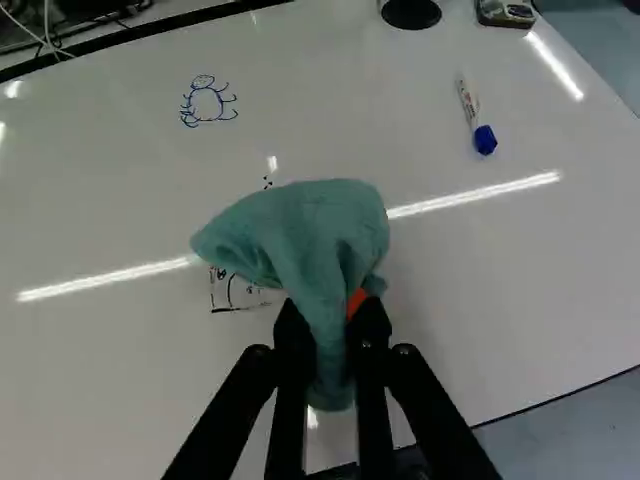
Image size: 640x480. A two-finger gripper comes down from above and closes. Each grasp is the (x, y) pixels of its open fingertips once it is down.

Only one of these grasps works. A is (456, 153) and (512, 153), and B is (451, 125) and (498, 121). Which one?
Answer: B

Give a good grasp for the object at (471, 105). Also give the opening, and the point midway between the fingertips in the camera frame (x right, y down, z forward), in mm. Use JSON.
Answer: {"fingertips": [[456, 115], [485, 113]], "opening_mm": 34, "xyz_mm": [166, -160, 276]}

